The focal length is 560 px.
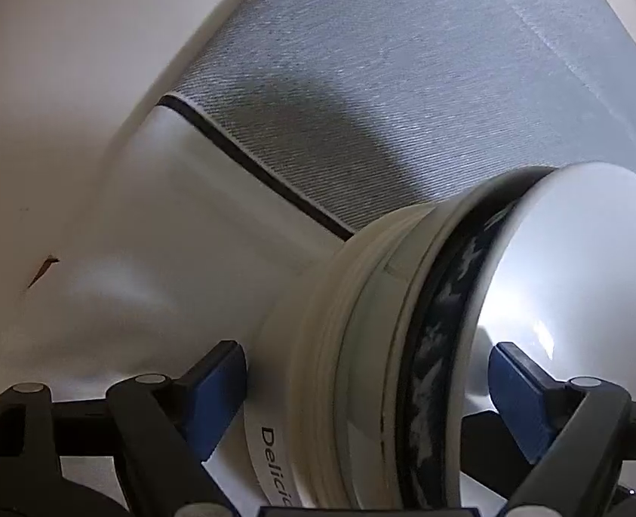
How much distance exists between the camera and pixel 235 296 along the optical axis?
185mm

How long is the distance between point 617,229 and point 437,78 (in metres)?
0.135

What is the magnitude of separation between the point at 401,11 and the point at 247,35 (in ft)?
0.305

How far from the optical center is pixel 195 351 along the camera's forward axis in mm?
174

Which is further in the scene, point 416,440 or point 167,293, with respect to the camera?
point 167,293

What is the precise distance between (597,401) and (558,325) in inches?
3.99

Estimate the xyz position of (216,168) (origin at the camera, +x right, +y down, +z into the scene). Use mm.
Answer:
(-35, -30, 189)

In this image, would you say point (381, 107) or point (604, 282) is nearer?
point (604, 282)

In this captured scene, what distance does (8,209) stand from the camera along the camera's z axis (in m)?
0.151

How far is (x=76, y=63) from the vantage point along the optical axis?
170 millimetres

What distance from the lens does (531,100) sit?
0.307 meters

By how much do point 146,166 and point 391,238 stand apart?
0.087 metres

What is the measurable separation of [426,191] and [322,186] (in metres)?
0.055

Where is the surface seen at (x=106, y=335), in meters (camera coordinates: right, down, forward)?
(-0.063, 0.023, 0.159)

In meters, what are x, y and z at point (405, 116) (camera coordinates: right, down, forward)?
(0.038, -0.063, 0.245)

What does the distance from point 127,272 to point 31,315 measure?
3.3 centimetres

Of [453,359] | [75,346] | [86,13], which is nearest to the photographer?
[453,359]

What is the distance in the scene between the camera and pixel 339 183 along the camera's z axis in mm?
218

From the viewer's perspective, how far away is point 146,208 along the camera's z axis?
6.85 inches

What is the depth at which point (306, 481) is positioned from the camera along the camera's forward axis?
0.133m

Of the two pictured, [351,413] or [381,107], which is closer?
[351,413]

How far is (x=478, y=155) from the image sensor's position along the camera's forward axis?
270 mm

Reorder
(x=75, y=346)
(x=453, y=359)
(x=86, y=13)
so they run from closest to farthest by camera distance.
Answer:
(x=453, y=359) < (x=75, y=346) < (x=86, y=13)
